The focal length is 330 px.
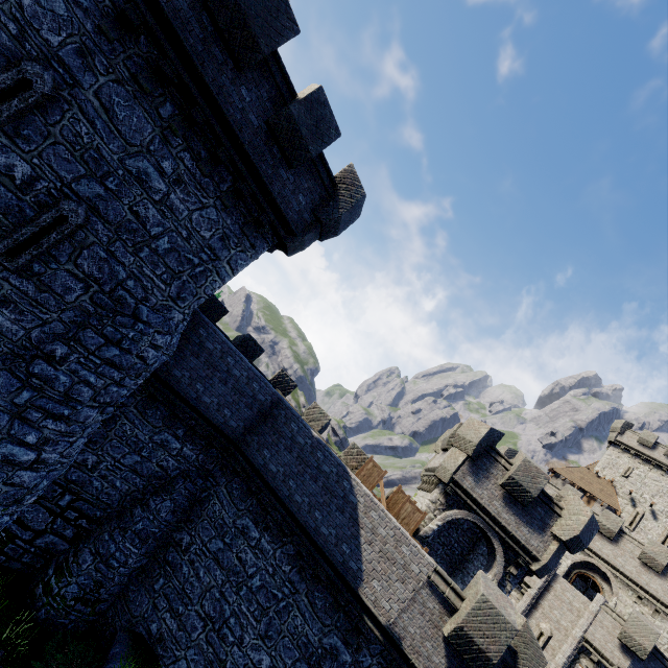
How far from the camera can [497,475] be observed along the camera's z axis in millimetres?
16266

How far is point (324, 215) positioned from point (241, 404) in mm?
8037

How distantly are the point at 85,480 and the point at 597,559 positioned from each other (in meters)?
35.6

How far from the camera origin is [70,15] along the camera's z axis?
22.2ft

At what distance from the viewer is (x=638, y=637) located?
2020 cm

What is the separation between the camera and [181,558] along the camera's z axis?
12.8 m

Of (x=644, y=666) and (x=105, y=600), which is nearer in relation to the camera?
(x=105, y=600)

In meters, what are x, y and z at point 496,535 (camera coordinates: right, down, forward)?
(7.54, 9.38, 15.52)

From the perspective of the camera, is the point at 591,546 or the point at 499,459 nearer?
the point at 499,459

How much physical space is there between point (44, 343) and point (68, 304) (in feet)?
3.87

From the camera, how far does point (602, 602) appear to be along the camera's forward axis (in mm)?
22078

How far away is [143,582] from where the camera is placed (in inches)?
496

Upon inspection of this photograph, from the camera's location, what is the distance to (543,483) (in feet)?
50.9

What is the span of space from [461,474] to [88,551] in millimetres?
15683

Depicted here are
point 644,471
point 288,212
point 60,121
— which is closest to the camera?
point 60,121

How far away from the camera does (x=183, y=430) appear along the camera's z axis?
1327 cm

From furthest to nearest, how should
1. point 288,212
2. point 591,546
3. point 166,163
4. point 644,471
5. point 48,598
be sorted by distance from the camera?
point 644,471, point 591,546, point 48,598, point 288,212, point 166,163

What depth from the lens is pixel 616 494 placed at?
3828 centimetres

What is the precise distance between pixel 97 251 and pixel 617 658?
34.2 metres

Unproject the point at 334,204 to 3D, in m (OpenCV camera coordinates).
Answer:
(0.02, -4.22, 10.84)

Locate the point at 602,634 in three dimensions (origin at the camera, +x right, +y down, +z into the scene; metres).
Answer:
(17.12, 19.12, 21.28)

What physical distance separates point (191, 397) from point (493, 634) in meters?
12.6

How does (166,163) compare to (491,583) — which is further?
(491,583)
